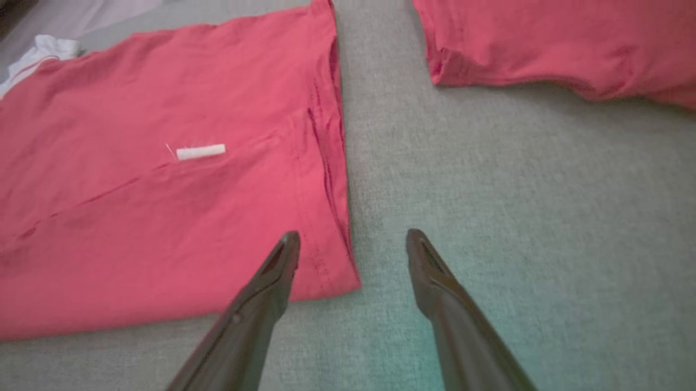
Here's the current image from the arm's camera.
- Quick one: depth of the spot at (155,319)? Use a full sentence.
- The z-distance from the camera to the spot at (155,319) is 13.6 cm.
- The spot at (125,132) — depth? Use a full sentence.
- The spot at (125,132) sits 18.8 cm from the camera.
- Estimate depth: the spot at (395,80). Use a full sentence.
- The spot at (395,80) lies at roughly 17.2 cm from the camera.
- Depth of the spot at (232,131) from the viewer? Use a full sentence.
- The range from the camera to the spot at (232,131) is 16.9 cm.
- How far away from the viewer does the spot at (551,62) sit? Use a full sentence.
- The range from the camera to the spot at (551,62) is 14.1 cm.
- Work out how far the spot at (576,353) is from the camera's viewpoint. Use a full sentence.
- Measured from the camera, the spot at (576,353) is 10.7 cm away.
